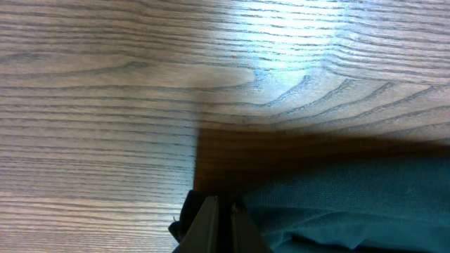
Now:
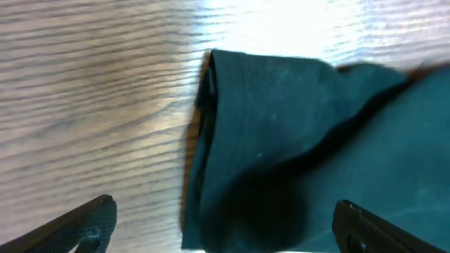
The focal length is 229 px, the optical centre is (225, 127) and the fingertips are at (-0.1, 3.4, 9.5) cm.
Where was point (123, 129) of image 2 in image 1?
[82, 75]
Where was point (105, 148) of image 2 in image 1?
[64, 89]
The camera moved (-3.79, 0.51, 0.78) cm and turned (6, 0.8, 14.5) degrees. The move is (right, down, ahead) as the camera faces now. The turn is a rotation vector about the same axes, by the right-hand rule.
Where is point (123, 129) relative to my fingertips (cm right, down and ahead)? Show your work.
In image 1: (82, 75)
Lens distortion: small
Corrected for the turn = (82, 75) rotated by (-6, -0.8, -14.5) degrees = (73, 137)
Shift in x = 73 - 123 = -50 px
Pixels from centre = 73 - 225 = -152 px
Depth = (focal length * move right - pixels from centre * move ahead) / shift = (229 * (-3.79) - (-152) * 0.78) / (-50) = (-867.91 - (-118.56)) / (-50) = -749.35 / (-50) = 15.0 cm
Right of the camera = (x - centre x) * depth / focal length = (123 - 225) * 15.0 / 229 = -6.7 cm
Down from the camera = (y - centre y) * depth / focal length = (129 - 127) * 15.0 / 229 = 0.1 cm
From the fingertips = (right, down, depth) - fingertips = (-6.7, 0.1, 15.0) - (-0.1, 3.4, 9.5) = (-6.6, -3.3, 5.5) cm
Between the fingers? no
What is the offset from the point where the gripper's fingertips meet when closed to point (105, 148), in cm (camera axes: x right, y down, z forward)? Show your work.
In image 1: (64, 89)
Lens distortion: small
Corrected for the turn = (64, 89) rotated by (-6, -0.8, -14.5) degrees = (58, 155)
Shift in x = 58 - 105 = -47 px
Pixels from centre = 58 - 225 = -167 px
Depth = (focal length * move right - pixels from centre * move ahead) / shift = (229 * (-3.79) - (-167) * 0.78) / (-47) = (-867.91 - (-130.26)) / (-47) = -737.65 / (-47) = 15.7 cm
Right of the camera = (x - centre x) * depth / focal length = (105 - 225) * 15.7 / 229 = -8.2 cm
Down from the camera = (y - centre y) * depth / focal length = (148 - 127) * 15.7 / 229 = 1.4 cm
From the fingertips = (right, down, depth) - fingertips = (-8.2, 1.4, 15.7) - (-0.1, 3.4, 9.5) = (-8.1, -2.0, 6.2) cm
Between the fingers? no
